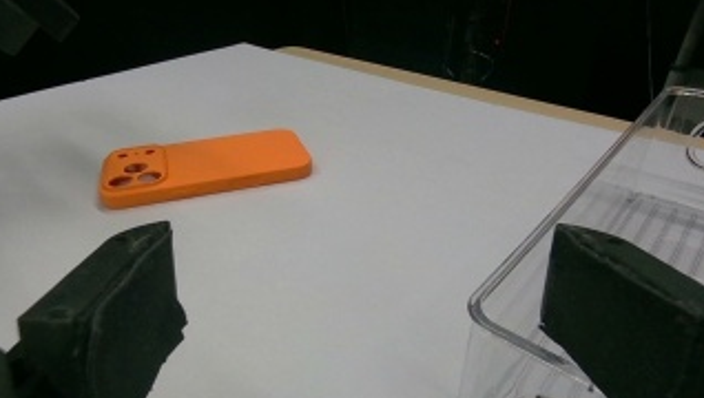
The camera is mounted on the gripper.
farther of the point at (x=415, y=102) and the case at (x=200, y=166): The point at (x=415, y=102).
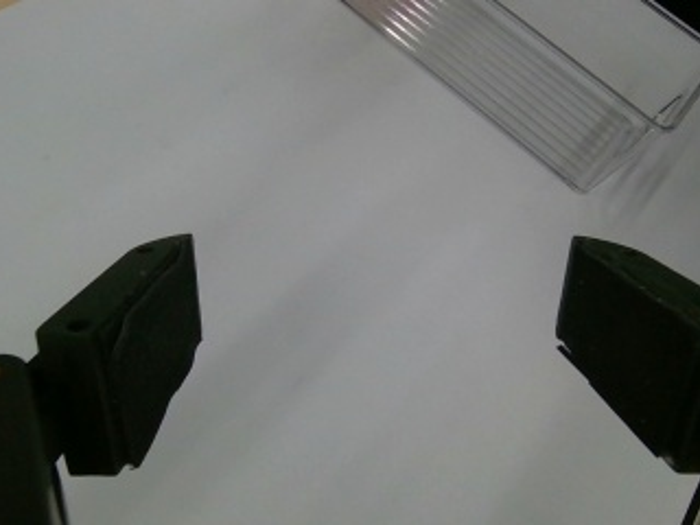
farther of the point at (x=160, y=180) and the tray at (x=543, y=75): The tray at (x=543, y=75).
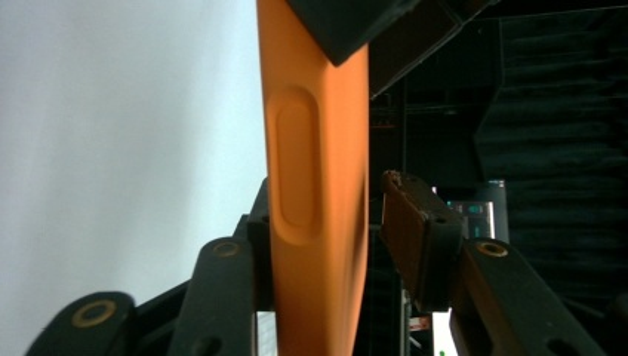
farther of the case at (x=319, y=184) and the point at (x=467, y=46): The point at (x=467, y=46).
